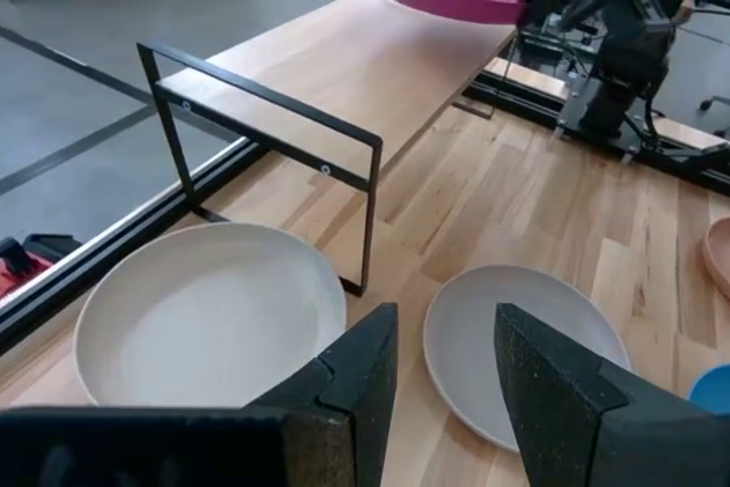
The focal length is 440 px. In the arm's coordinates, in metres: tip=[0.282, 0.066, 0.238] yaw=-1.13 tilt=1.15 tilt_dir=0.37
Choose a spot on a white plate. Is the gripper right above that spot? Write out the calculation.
White plate: pixel (215, 310)
Where the gripper would land: below the picture
Error right in the picture ≈ -0.150 m
Error up in the picture ≈ 0.168 m
Picture right, in the arm's axes = (cos(yaw), sin(yaw)) = (cos(-1.13), sin(-1.13)) = (0.427, -0.904)
Picture up, in the arm's axes = (-sin(yaw), cos(yaw)) = (0.904, 0.427)
Move = error right * picture right + error up * picture up = -0.150 * (0.427, -0.904) + 0.168 * (0.904, 0.427) = (0.088, 0.207) m
Target = tip + move = (0.282, 0.066) + (0.088, 0.207) = (0.370, 0.273) m
Length of the move = sqrt(0.088^2 + 0.207^2) = 0.225 m
Lined up (within 0.02 m)? 0.225 >= 0.02, so no
